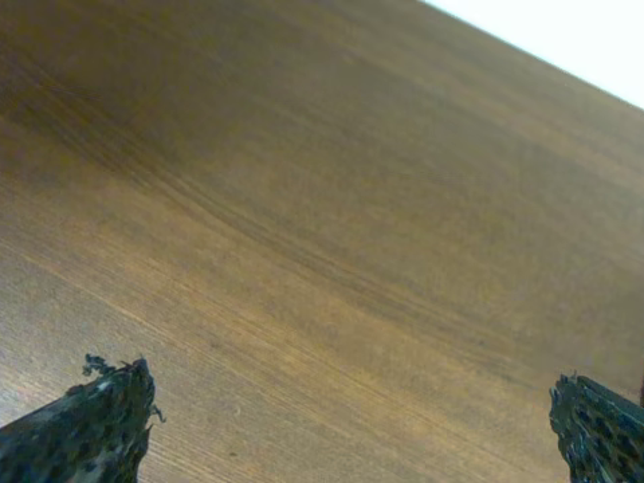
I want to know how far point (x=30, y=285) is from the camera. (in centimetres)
37 cm
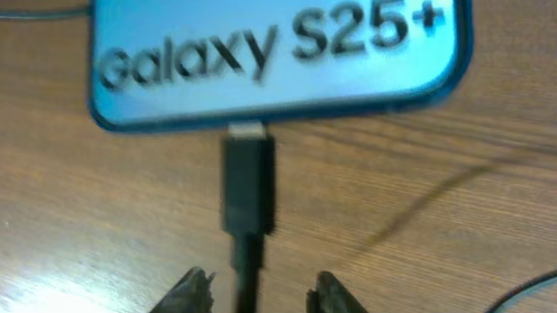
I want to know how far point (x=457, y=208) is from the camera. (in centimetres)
24 cm
